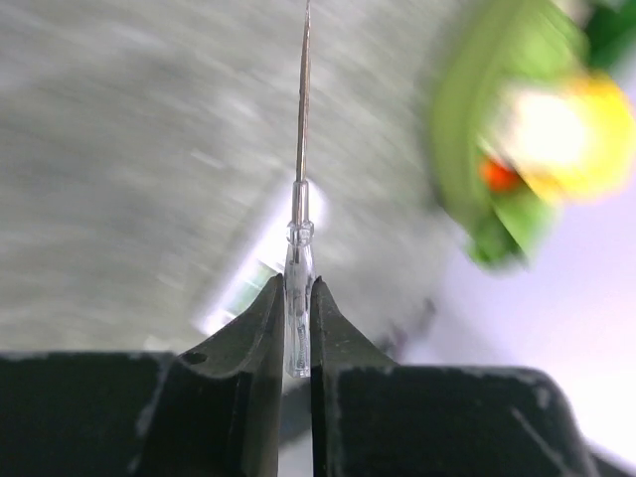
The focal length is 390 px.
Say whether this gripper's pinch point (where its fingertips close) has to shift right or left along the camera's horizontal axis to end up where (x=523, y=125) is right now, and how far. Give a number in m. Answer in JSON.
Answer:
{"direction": "right", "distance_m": 0.191}

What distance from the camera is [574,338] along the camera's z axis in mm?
661

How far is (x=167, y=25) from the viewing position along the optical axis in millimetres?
196

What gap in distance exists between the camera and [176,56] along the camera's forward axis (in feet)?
0.677

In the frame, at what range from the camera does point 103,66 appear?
0.597 feet

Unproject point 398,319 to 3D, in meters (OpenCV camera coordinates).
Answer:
(0.151, 0.144, 0.716)

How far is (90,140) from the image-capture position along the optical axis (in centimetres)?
19.1

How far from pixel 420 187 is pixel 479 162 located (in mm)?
144

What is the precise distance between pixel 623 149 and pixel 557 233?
270mm

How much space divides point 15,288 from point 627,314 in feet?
2.552

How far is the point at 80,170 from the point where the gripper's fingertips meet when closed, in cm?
13.1

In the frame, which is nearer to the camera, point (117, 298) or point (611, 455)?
point (117, 298)

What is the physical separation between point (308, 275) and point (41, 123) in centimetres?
14.0

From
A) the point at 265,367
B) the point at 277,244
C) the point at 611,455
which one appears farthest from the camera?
the point at 611,455

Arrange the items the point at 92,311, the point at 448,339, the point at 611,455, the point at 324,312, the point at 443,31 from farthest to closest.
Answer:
the point at 448,339 > the point at 611,455 > the point at 443,31 > the point at 92,311 > the point at 324,312

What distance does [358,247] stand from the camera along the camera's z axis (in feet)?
1.523

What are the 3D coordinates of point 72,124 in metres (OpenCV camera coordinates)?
(-0.115, -0.055, 0.182)

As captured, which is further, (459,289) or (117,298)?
(459,289)

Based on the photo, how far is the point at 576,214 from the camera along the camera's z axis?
2.104 feet

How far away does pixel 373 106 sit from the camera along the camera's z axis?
37.0cm

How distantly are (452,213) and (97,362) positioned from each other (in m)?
0.567

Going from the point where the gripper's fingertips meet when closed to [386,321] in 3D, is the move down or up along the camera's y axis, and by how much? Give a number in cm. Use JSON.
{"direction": "down", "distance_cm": 11.9}

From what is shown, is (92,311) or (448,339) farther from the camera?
(448,339)

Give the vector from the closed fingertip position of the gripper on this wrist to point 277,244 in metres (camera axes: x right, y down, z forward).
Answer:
(-0.025, -0.015, 0.160)

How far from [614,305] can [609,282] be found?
0.038 meters

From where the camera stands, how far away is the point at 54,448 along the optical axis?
0.030 metres

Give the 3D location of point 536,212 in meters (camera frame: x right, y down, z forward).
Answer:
(0.269, -0.035, 0.474)
